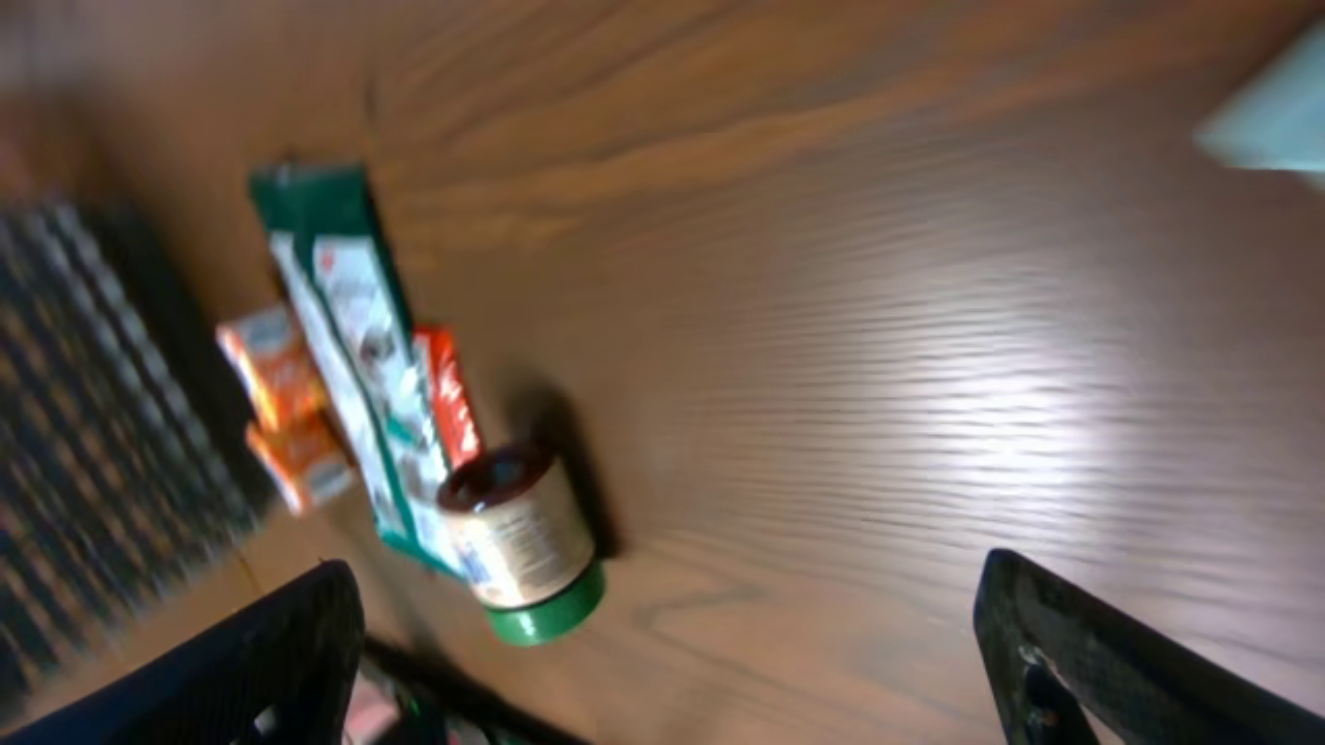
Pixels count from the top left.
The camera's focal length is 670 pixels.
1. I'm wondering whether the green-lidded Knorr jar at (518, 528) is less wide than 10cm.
Yes
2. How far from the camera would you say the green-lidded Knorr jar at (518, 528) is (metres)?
Close to 0.324m.
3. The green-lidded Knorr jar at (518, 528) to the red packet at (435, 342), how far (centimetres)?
Looks like 12.1cm.
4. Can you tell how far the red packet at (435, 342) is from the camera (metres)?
It's about 0.378m away.
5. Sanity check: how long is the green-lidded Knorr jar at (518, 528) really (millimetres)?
Best guess, 100mm.
